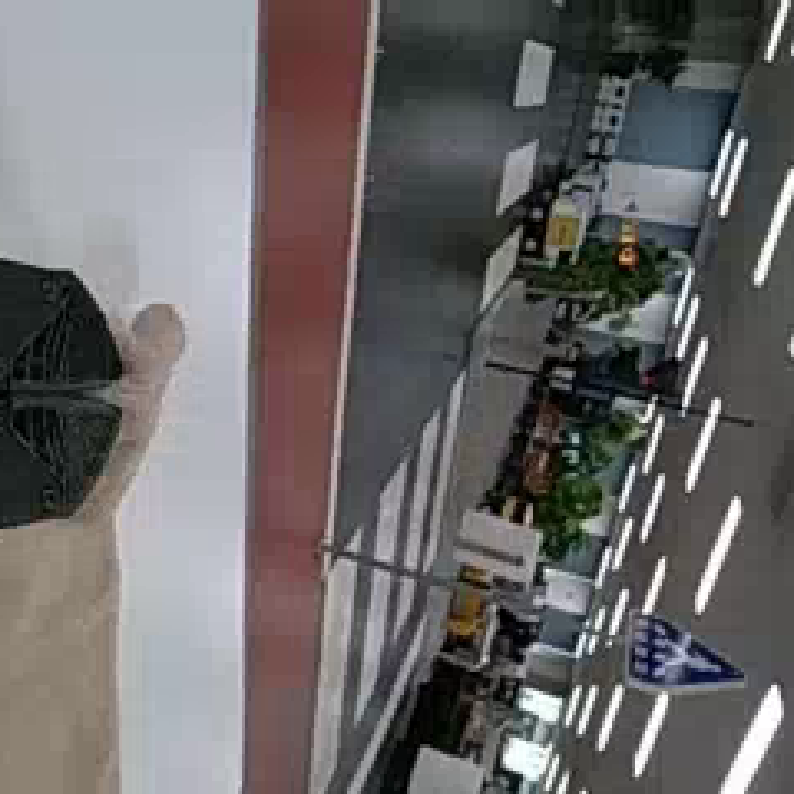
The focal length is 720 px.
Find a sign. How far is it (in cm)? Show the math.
Location: (673, 666)
Opposite edges: (626, 655), (722, 655)
Size in the image = 722 - 626 = 96 px
True size ≈ 41.8 cm
Distance from the camera = focal length · true size / size in the image = 720 · 41.8 / 96 = 313.5 cm
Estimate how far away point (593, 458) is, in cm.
1285.2
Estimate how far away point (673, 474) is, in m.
9.890
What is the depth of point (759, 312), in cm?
757.2
